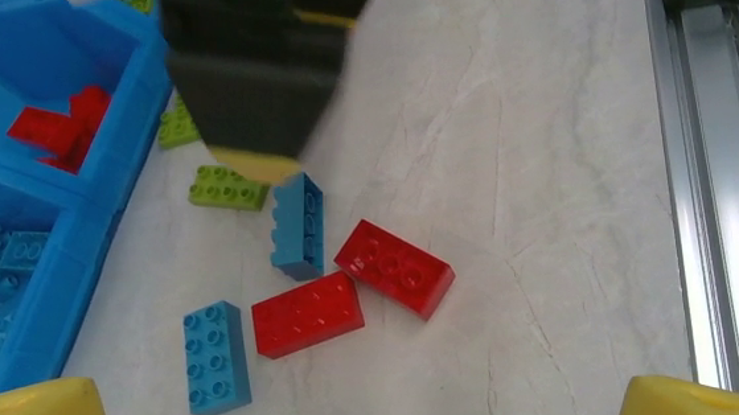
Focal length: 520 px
Q: Say the green brick at (177,131) is blown rightward. Does it drift toward the edge or the middle of the image?
Options: the edge | the middle
A: the middle
Q: Tapping the green brick at (177,131) on its right edge sends it which way, away from the centre or toward the centre of the image?
Options: toward the centre | away from the centre
A: away from the centre
Q: Cutting away the image from the bottom up, is the small blue brick at (216,360) gone before the green brick at (177,131)?
Options: no | yes
A: yes
Q: If objects in the photo were listed from top to bottom, which of the small blue brick at (216,360) or the green brick at (177,131) would come earlier?
Options: the green brick | the small blue brick
A: the green brick
